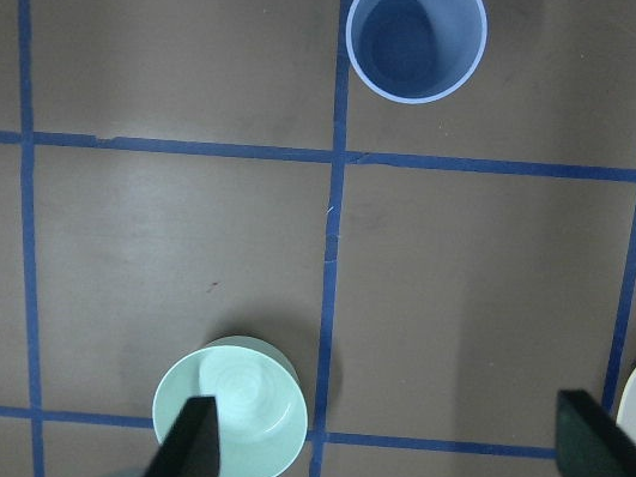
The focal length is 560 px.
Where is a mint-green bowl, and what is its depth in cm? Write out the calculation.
Pixel: (250, 379)
Edge pixels: (176, 363), (297, 454)
Apparent size = √((297 − 176)² + (454 − 363)²) = 151 px
True size ≈ 11.8 cm
Distance = focal length × true size ÷ apparent size = 560 × 11.8 ÷ 151 = 43.8 cm
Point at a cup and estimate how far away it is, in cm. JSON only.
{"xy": [416, 25], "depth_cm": 40.7}
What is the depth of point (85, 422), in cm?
48.1
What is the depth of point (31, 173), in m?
0.44
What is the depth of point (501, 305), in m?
0.45
